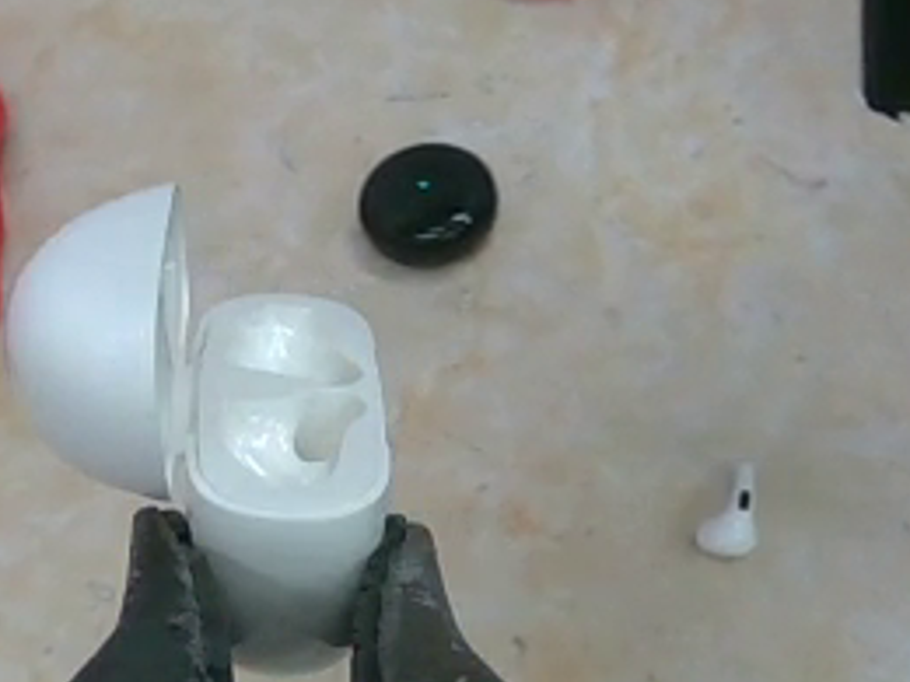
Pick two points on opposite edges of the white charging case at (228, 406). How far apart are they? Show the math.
Actual size ≈ 4.4 cm
Edge pixels: (62, 228), (367, 555)
Apparent size = √((367 - 62)² + (555 - 228)²) = 447 px
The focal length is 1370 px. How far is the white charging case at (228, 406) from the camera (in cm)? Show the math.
Distance from the camera = focal length × actual size / apparent size = 1370 × 4.4 / 447 = 13.5 cm
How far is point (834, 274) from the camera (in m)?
0.44
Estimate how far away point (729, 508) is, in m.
0.39
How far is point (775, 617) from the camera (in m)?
0.38
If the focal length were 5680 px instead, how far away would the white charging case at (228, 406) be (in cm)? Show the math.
Distance from the camera = focal length × actual size / apparent size = 5680 × 4.4 / 447 = 55.9 cm
